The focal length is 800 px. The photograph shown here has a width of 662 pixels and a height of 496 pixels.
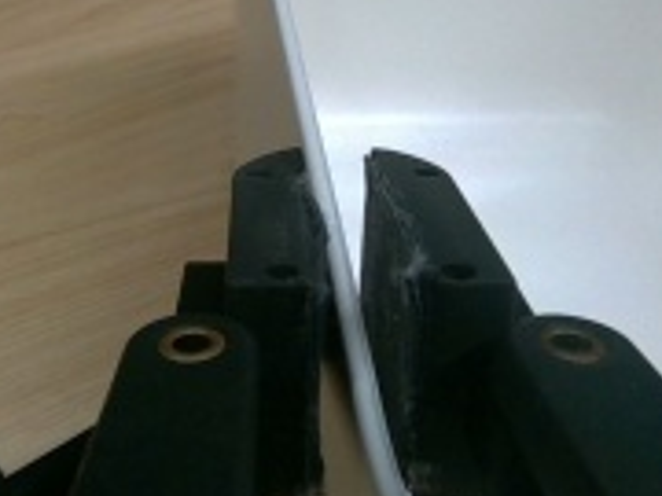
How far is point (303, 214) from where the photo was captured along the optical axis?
92 millimetres

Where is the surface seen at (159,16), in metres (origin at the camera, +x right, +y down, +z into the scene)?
(-0.080, -0.108, 0.362)

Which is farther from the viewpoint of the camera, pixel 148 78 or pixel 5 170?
pixel 148 78

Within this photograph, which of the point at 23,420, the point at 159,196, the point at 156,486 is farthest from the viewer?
the point at 159,196

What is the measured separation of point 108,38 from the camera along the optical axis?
0.346m

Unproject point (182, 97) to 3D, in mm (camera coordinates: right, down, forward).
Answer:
(-62, -63, 325)

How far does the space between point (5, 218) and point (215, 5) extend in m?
0.157

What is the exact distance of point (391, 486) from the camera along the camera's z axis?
74 mm

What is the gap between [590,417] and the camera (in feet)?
0.217

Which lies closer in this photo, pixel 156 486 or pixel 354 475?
pixel 156 486

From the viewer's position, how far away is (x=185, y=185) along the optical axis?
292 mm

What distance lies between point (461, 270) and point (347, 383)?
0.016m

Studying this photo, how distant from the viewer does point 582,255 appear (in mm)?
282

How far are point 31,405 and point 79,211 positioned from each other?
0.078 meters

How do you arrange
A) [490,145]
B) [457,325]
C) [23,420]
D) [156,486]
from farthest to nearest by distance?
[490,145]
[23,420]
[457,325]
[156,486]

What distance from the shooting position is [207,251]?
0.892ft

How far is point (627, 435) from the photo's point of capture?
0.065 m

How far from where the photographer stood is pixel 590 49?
12.29 inches

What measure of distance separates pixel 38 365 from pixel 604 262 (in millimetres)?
189

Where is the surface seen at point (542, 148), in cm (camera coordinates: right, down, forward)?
(8.1, -3.9, 31.5)

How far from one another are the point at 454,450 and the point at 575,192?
23.4 centimetres

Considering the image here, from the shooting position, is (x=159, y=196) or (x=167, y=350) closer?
(x=167, y=350)

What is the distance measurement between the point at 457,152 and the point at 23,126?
0.169 metres
